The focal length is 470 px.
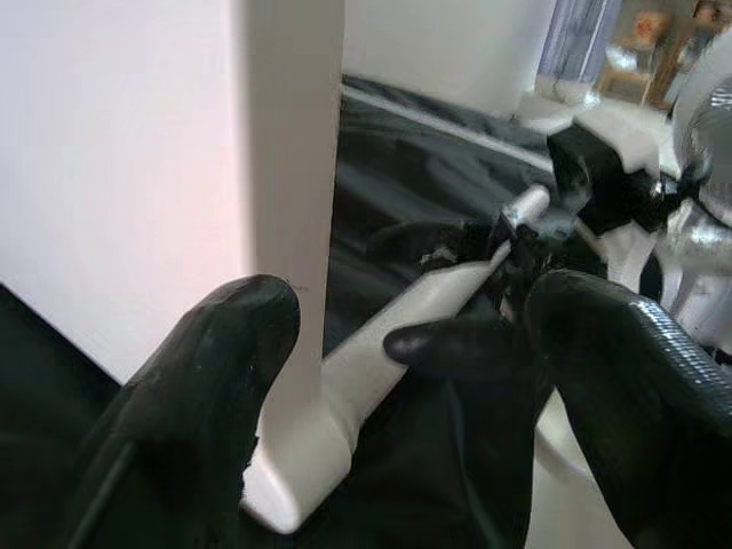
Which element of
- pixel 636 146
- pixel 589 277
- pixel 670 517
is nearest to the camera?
pixel 670 517

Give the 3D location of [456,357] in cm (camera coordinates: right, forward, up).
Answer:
(4.0, 20.9, -3.8)

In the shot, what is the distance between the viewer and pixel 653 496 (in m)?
0.065

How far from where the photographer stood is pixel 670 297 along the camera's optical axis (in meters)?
0.239

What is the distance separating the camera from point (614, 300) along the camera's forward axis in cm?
7.6

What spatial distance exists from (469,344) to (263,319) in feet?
0.464

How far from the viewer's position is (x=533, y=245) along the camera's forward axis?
0.238 metres

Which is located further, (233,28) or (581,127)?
(581,127)

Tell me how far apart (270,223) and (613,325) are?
91mm

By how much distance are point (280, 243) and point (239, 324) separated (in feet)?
0.208

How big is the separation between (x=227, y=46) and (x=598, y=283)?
0.314ft

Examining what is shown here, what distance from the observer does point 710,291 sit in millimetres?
236

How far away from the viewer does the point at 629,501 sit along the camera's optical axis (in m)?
0.068

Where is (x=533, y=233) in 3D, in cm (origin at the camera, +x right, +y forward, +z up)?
(8.7, 24.5, 2.1)

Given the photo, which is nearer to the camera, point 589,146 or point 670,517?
point 670,517

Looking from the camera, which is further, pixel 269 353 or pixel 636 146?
pixel 636 146

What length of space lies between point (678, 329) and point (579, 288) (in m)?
0.018

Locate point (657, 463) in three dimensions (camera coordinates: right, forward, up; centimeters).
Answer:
(4.0, 6.4, -2.6)

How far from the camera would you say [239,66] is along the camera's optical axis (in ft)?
0.361

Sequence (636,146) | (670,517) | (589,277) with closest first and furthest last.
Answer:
(670,517)
(589,277)
(636,146)

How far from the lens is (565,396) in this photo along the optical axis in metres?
0.087

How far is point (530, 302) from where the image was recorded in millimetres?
104
